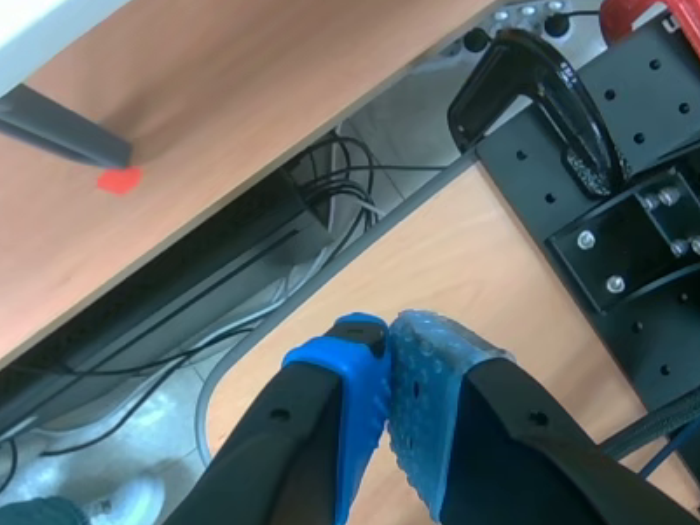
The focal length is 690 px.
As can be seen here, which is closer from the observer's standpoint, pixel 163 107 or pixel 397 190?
pixel 163 107

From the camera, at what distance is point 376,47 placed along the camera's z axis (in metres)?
0.427

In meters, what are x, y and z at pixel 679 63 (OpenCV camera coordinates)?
(0.186, -0.112, 0.401)

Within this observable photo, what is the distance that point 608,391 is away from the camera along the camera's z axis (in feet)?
1.335

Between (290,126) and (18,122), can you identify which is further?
(290,126)

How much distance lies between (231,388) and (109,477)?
0.886 m

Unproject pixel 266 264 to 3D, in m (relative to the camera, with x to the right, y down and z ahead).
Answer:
(-0.093, 0.003, 0.762)

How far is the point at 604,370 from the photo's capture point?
40.7cm

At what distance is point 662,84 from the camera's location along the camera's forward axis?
1.317 feet

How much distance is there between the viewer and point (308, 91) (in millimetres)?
429

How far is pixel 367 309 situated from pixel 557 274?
11.3 cm

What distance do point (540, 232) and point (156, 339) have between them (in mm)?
441

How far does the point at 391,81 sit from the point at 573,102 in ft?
0.380

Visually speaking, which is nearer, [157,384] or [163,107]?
[163,107]

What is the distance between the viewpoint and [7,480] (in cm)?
110.9

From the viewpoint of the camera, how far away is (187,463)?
116.6 centimetres

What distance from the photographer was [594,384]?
407 millimetres

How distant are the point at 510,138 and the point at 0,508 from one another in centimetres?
97.9

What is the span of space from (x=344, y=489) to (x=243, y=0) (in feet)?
1.244

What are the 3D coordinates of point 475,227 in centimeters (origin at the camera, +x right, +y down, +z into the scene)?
(7.4, -2.0, 41.1)

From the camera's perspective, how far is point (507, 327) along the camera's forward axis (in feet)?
1.341

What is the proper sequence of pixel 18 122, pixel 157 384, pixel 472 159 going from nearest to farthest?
1. pixel 18 122
2. pixel 472 159
3. pixel 157 384

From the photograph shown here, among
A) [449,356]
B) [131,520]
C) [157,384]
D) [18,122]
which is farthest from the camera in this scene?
[157,384]
